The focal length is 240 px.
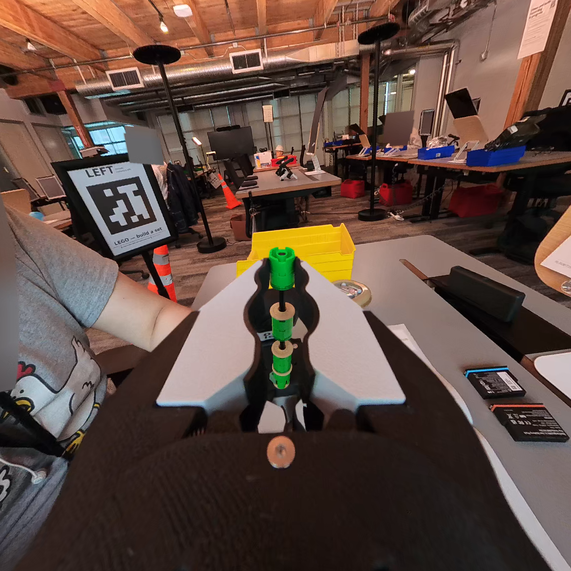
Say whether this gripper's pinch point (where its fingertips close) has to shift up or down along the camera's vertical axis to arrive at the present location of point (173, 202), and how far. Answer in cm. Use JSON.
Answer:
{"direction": "up", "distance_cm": 99.4}

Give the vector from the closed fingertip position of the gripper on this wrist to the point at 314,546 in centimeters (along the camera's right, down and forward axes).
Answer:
(0.6, 5.6, -11.4)

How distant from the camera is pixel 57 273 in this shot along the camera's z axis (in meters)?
0.331

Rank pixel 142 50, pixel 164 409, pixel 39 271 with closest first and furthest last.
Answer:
1. pixel 164 409
2. pixel 39 271
3. pixel 142 50

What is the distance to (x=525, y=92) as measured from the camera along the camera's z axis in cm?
237.5

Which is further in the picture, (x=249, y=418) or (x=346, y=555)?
(x=249, y=418)

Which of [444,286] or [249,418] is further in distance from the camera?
[444,286]

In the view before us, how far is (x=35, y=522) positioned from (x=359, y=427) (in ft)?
1.435

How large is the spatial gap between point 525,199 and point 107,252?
107.06 inches

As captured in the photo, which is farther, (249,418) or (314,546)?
(249,418)

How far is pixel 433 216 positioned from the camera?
2.950m

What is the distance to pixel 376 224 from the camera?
121.79 inches

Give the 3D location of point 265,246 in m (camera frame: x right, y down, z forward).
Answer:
(-0.065, -0.125, 0.765)

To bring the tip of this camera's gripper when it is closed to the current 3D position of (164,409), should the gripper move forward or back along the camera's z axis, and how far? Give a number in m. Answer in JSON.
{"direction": "back", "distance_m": 0.091}

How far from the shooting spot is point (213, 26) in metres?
4.735

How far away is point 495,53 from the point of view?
4450 millimetres

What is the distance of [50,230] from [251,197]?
1.446 metres

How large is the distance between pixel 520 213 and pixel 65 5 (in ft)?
22.419

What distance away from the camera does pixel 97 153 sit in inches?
123.05

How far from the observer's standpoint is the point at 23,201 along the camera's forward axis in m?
2.012

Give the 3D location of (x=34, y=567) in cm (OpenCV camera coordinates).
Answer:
(-4.1, 4.7, 4.0)

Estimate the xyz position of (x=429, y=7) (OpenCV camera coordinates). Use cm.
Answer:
(231.3, -444.7, 383.8)

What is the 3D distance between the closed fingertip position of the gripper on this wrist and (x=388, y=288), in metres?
0.483

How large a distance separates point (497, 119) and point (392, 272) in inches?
249.66

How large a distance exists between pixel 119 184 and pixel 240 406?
0.924 metres

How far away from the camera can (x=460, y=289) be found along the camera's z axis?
19.41 inches

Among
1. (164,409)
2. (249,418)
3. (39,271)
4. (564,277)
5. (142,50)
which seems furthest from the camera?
(142,50)
